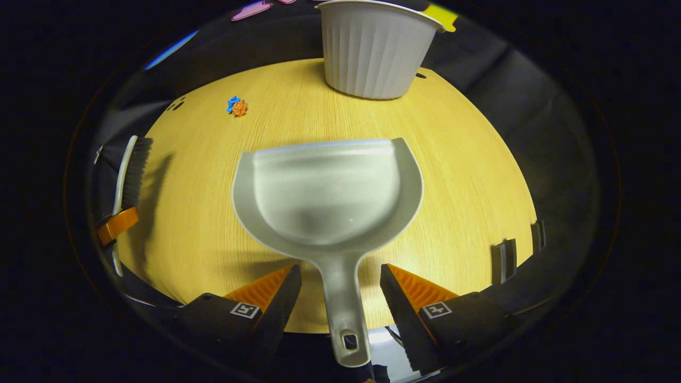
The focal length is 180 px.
At what distance from the camera does the point at (266,274) appear? Answer: approximately 152 millimeters
Range to the point at (201,224)? Answer: approximately 166 millimeters
What's the distance to the point at (297,193) from the camera position? Answer: approximately 183 millimeters
So how far is the point at (292,148) from the point at (218,282)? Answer: approximately 208 millimeters
i need the depth for the point at (292,148) Answer: approximately 187 millimeters
I'm checking: the point at (358,177) further than 300 millimeters from the camera? (yes/no) Answer: no
